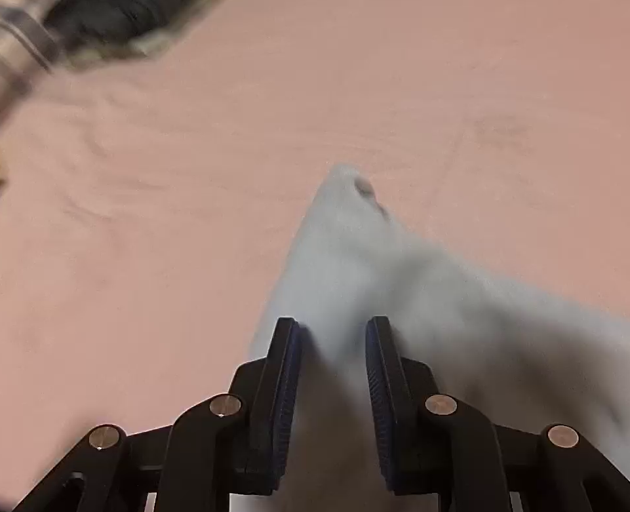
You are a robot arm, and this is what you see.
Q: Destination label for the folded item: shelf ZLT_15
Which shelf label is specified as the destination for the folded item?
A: Shelf ZLT_15
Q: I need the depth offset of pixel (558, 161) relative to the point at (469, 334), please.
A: 2.8 centimeters
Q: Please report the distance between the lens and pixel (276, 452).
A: 7.9 centimeters
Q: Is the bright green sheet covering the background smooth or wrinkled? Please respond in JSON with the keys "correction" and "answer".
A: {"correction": "The sheet is pink, not bright green.", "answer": "It is slightly wrinkled."}
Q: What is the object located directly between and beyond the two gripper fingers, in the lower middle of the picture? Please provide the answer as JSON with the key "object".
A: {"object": "light grey piece of fabric"}
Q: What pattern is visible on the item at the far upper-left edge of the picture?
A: Plaid-like stripes
